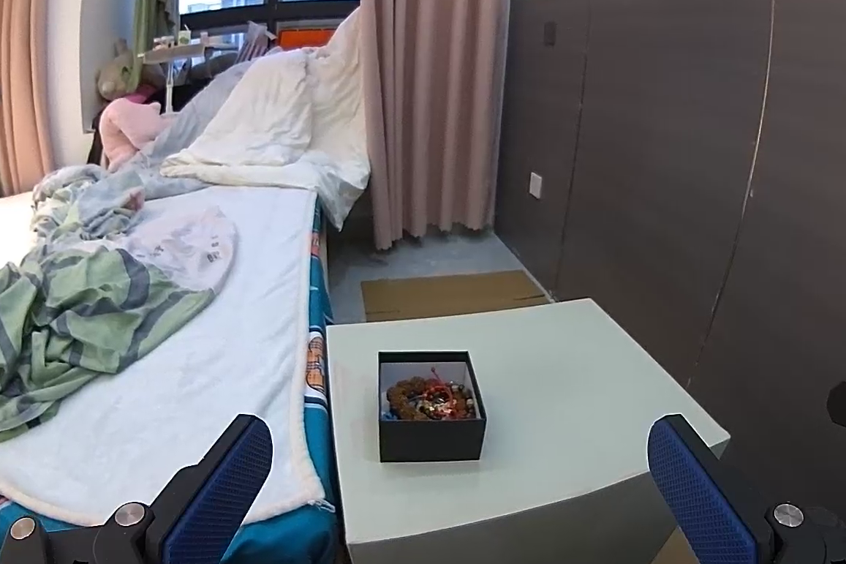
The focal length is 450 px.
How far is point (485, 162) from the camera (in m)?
2.014
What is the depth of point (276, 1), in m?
2.279
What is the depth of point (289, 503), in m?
0.362
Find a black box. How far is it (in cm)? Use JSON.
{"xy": [403, 440], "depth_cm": 41.7}
